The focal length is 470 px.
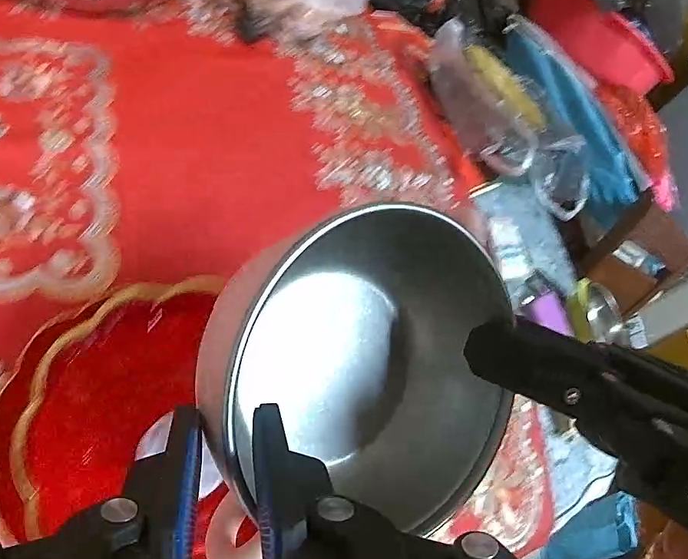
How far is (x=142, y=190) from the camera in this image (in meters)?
0.347

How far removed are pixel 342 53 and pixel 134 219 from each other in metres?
0.434

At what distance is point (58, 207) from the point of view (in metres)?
0.298

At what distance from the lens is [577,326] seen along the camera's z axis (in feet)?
1.919

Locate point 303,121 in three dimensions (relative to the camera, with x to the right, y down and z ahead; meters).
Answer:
(-0.038, -0.171, 0.496)

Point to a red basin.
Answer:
(594, 23)

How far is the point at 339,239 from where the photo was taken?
0.139 m

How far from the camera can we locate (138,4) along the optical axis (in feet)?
1.371

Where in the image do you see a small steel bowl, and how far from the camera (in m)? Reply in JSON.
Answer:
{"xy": [428, 342], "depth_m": 0.160}

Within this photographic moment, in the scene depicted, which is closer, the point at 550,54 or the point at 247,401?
the point at 247,401

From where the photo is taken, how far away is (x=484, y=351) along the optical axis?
0.486 ft

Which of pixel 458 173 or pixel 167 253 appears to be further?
pixel 458 173

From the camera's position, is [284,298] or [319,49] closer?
[284,298]

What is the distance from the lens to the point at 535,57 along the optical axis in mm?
899

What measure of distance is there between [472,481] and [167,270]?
26.5cm

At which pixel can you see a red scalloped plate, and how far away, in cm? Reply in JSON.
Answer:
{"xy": [95, 399], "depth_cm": 17.4}

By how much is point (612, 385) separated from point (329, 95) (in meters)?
0.505

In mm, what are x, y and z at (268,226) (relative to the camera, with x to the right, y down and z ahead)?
(-64, -45, 400)

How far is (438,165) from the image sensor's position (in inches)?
24.06

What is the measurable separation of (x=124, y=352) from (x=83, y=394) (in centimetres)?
2.7
